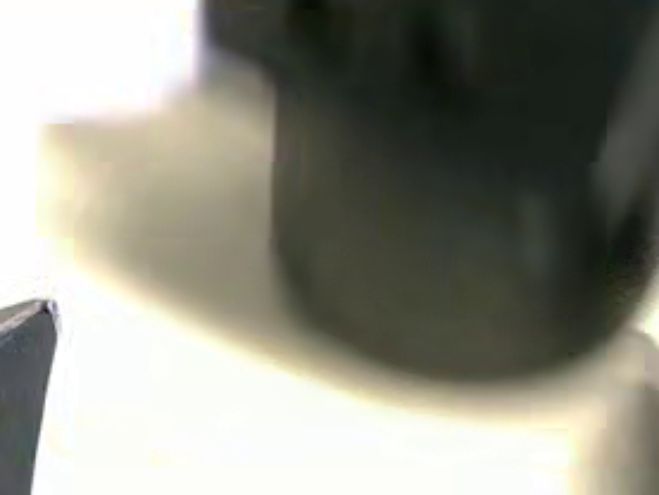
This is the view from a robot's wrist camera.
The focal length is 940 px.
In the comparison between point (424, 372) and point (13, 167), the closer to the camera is point (424, 372).
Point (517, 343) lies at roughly 4 inches from the camera.
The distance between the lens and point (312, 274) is 4 inches.
